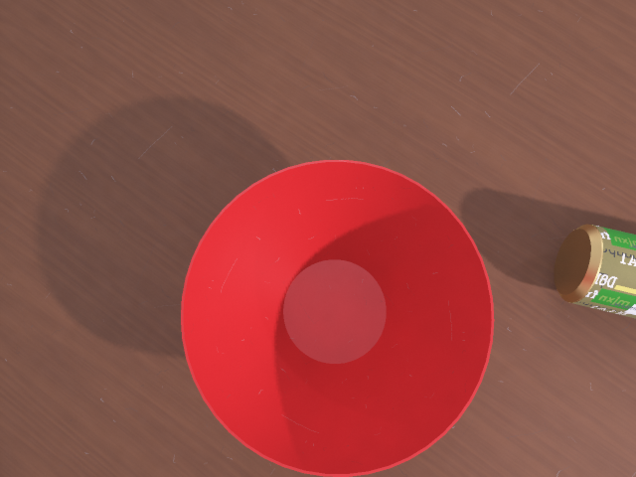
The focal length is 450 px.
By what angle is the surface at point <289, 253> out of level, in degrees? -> 53°
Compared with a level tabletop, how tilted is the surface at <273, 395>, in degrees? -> 56°
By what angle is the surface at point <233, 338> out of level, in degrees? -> 56°
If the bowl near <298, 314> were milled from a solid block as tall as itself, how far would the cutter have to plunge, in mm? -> 73 mm
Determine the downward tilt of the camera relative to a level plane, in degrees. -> 80°
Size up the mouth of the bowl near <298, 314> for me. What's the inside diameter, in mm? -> 168 mm
